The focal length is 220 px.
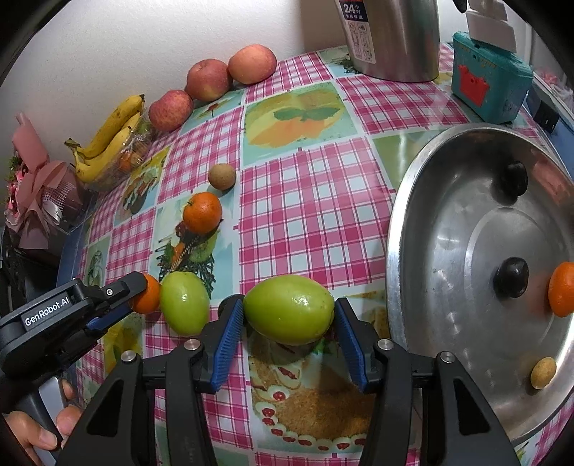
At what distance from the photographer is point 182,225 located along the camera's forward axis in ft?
0.684

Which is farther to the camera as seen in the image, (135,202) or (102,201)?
(102,201)

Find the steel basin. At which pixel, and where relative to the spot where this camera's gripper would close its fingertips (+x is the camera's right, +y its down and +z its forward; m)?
(392, 258), offset (0.052, -0.031, -0.028)

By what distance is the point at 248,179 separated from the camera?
0.195m

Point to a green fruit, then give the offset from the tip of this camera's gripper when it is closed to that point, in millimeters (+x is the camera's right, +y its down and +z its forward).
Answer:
(185, 303), offset (-71, 3, 8)

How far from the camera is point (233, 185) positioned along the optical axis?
0.200m

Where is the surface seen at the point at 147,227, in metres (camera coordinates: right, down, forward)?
(-0.170, -0.024, 0.232)

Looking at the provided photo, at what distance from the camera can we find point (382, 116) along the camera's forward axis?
168mm

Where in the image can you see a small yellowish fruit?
(542, 373)

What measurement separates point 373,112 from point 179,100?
0.290m

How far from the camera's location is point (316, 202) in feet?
0.534

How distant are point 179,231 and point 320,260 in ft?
0.485

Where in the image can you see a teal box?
(488, 84)

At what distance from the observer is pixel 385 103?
17.2 cm

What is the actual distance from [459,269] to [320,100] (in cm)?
21.1

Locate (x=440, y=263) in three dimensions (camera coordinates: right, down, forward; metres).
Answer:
(0.100, 0.011, 0.116)

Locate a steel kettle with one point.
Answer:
(391,36)

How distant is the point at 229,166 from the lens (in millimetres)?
189

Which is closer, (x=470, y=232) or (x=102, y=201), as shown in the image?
(x=470, y=232)

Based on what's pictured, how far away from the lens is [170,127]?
292mm

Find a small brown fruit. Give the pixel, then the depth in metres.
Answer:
[221,176], 0.184 metres

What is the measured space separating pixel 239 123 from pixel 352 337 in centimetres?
25.1
